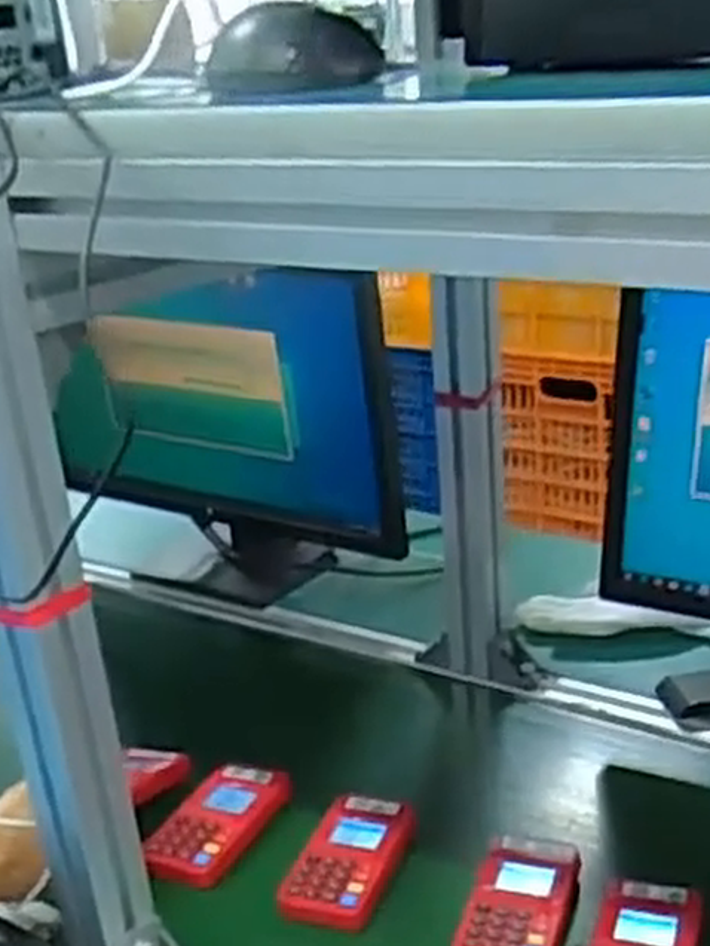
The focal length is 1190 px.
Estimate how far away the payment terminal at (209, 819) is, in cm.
86.4
